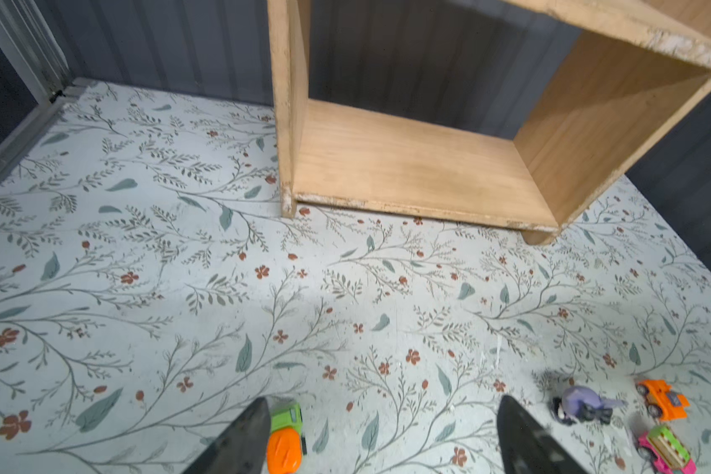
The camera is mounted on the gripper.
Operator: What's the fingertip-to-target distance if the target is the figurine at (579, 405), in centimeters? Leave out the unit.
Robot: 29.0
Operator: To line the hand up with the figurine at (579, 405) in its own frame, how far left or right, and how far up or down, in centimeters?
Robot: 20.0 to the right and 16.9 down
